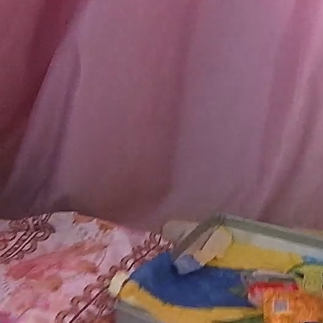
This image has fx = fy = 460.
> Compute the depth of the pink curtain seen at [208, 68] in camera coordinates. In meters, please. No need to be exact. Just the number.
0.63
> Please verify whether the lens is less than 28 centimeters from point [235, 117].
No.
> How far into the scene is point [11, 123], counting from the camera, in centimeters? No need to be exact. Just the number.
63
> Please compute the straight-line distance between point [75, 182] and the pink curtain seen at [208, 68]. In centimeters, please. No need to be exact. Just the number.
25
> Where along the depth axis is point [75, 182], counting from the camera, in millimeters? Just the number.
621
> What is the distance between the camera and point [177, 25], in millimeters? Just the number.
591
